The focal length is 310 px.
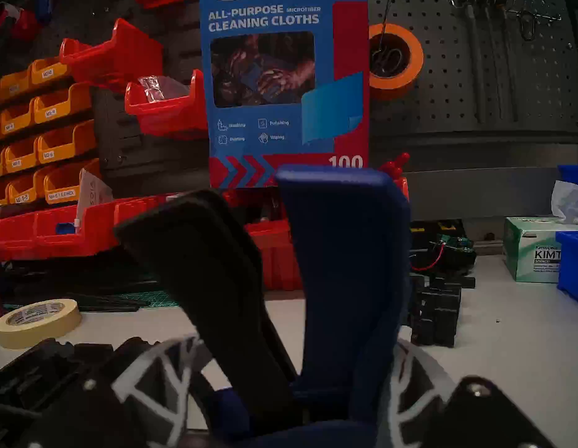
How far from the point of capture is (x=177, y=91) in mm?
450

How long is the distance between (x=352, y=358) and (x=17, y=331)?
0.41 m

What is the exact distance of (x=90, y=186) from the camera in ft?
1.52

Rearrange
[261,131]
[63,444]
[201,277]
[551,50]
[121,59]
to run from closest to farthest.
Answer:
[63,444], [201,277], [261,131], [121,59], [551,50]

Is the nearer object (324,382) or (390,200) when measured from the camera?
(390,200)

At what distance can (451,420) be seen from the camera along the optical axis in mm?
62

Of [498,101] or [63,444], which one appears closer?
[63,444]

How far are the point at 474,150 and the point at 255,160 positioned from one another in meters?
0.41

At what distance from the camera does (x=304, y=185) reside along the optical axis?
72 millimetres

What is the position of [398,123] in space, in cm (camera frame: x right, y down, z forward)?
(18.5, -17.2, 51.4)

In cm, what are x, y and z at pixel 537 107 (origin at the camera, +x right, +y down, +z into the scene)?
(43.8, -21.1, 47.7)

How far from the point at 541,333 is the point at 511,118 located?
1.283 ft

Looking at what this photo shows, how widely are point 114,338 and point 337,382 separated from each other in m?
0.33

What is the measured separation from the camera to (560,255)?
0.36 m

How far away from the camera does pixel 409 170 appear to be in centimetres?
53.2

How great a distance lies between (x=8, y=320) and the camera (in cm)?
33.5

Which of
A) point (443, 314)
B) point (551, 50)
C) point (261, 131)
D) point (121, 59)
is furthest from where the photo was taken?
point (551, 50)

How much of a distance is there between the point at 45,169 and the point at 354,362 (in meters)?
0.67

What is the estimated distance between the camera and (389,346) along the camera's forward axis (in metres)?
0.09

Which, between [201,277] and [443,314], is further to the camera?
[443,314]

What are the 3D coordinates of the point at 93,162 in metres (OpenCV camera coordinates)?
(-0.374, -0.121, 0.549)

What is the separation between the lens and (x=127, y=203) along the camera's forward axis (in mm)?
416

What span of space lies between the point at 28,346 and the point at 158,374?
37.3 centimetres
